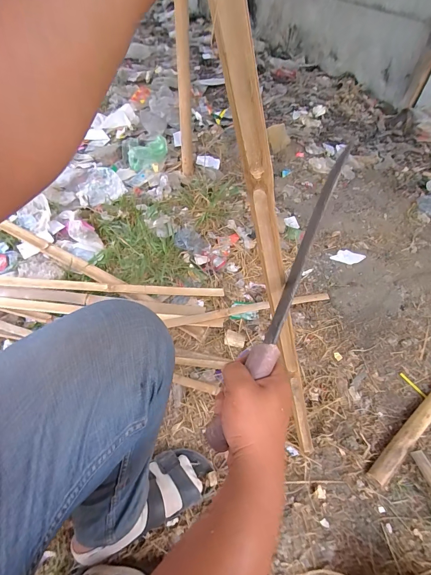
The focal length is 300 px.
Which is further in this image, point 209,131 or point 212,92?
point 212,92

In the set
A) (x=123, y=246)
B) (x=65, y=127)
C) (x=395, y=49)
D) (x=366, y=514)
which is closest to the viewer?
(x=65, y=127)

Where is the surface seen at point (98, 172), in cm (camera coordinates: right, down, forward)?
(-46.7, -45.6, 118.8)

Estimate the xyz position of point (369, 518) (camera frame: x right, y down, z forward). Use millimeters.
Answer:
(295, 441, 570)

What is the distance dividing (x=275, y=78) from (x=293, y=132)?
67.4 cm

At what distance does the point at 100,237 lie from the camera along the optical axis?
40.59 inches

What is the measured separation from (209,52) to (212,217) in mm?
1856

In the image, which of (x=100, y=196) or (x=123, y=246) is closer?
(x=123, y=246)

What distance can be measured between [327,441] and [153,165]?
1087mm

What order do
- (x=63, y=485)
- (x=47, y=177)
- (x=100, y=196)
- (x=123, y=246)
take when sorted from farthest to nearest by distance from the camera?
(x=100, y=196), (x=123, y=246), (x=63, y=485), (x=47, y=177)

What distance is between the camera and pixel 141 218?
1055 mm

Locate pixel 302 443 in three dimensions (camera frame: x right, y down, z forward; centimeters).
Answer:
(17.6, 31.6, 60.3)

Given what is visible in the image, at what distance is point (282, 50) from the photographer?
89.17 inches

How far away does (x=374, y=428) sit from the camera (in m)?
0.675

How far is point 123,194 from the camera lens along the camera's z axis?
1115 mm

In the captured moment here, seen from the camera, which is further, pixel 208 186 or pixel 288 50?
pixel 288 50

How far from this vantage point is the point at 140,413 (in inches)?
13.87

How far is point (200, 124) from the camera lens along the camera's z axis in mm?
1405

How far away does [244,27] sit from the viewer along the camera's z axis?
0.210 metres

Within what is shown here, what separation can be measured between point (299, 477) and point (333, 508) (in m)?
0.078

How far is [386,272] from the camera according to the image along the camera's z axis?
0.925 m

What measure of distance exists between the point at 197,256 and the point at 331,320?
0.454 metres

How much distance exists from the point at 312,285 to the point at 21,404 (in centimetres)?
80.2
